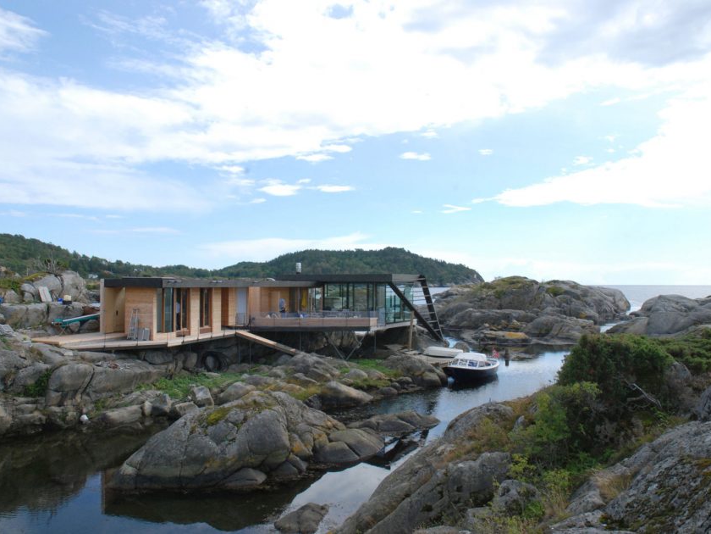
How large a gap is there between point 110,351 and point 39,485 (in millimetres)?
10982

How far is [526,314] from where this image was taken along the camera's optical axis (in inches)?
2893

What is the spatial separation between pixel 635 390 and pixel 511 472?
13.8 ft

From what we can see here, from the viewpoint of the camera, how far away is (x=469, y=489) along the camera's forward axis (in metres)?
10.1

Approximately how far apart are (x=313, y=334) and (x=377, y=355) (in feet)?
18.3

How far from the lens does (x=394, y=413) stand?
27490 millimetres

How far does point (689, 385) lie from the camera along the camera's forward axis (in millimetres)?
11576

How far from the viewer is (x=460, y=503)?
32.6 ft

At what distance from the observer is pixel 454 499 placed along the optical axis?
32.9 feet

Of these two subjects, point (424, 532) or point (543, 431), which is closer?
point (424, 532)

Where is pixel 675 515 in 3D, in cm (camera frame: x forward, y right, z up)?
(553, 340, -265)

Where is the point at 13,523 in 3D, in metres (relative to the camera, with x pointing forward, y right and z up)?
(15.38, -10.11, -7.57)

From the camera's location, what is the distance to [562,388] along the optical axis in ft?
36.7

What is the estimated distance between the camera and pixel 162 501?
54.8 feet

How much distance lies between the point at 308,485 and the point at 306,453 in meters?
1.70

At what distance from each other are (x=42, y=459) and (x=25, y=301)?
2458 cm

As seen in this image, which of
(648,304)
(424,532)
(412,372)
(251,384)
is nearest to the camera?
(424,532)

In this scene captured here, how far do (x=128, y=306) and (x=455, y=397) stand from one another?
21.1 metres

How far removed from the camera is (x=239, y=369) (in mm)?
33803

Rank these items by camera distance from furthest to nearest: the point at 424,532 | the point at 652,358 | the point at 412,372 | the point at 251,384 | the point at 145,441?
the point at 412,372
the point at 251,384
the point at 145,441
the point at 652,358
the point at 424,532

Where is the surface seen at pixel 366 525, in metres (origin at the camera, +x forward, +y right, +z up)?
(11.05, 0.24, -5.50)

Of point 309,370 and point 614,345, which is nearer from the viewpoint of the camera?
point 614,345
